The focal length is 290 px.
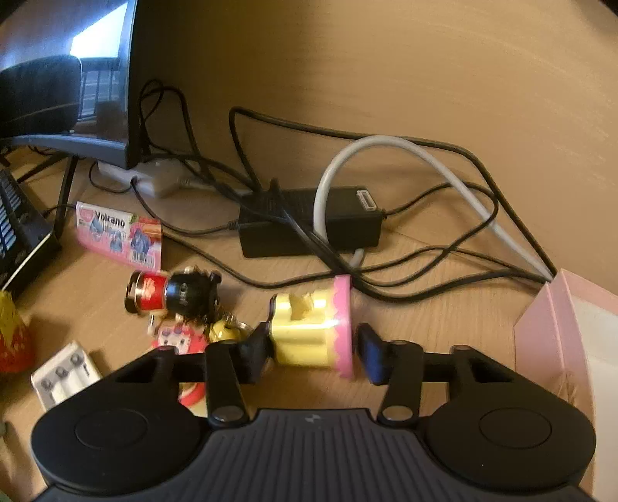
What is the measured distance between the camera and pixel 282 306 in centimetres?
12.6

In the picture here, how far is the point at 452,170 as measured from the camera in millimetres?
197

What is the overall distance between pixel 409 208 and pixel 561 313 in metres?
0.157

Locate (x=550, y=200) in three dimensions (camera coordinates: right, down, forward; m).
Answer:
(0.194, -0.051, 0.175)

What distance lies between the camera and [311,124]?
0.236 meters

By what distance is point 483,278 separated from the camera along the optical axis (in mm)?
204

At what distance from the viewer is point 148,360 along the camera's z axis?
2.93 inches

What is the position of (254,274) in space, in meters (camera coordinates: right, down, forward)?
(-0.045, 0.008, 0.206)

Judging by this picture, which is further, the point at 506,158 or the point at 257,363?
the point at 506,158

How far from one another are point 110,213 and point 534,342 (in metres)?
0.336

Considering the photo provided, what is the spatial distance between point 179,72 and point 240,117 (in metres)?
0.107

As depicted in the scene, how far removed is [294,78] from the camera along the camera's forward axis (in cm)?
21.6

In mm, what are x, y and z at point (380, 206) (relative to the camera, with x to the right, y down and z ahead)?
(58, -52, 253)

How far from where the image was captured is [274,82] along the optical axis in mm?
225

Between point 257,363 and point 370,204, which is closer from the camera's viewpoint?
point 257,363

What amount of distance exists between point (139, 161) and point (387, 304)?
0.193m

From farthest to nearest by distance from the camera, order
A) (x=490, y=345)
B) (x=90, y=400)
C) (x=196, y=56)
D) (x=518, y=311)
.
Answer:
(x=196, y=56) > (x=518, y=311) > (x=490, y=345) > (x=90, y=400)

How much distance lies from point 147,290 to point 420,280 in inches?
7.61

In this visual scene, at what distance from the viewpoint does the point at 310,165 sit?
26.1 cm

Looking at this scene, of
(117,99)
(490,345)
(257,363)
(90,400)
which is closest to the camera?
(90,400)

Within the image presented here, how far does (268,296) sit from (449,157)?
0.169 m

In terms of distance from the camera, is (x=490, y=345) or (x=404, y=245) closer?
(x=490, y=345)

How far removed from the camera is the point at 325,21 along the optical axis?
175 mm
